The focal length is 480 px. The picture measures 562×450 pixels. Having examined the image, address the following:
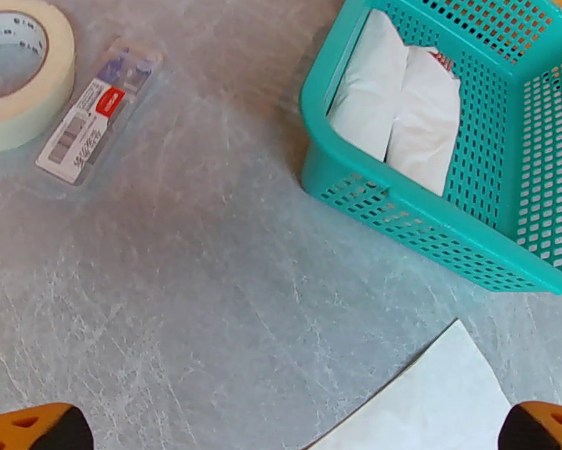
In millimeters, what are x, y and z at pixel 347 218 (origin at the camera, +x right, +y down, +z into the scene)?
(49, -4, 350)

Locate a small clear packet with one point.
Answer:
[98, 113]

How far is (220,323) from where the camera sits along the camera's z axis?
0.292 m

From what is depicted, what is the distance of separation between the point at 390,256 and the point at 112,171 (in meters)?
0.207

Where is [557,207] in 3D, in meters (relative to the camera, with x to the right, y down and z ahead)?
(0.237, -0.011, 0.360)

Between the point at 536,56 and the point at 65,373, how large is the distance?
1.784ft

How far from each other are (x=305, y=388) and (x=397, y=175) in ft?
0.482

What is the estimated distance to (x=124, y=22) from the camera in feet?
1.135

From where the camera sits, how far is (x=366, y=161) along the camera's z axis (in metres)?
0.239

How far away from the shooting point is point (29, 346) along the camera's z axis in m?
0.246

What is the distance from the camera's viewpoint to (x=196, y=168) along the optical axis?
1.061 feet

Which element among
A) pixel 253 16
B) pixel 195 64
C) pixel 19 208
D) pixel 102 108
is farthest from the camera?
pixel 253 16

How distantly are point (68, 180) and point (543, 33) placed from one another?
493 mm

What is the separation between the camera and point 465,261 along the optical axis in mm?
326

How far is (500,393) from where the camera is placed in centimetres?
33.9

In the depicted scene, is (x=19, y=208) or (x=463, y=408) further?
(x=463, y=408)

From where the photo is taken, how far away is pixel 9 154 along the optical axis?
0.279m

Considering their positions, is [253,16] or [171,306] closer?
[171,306]
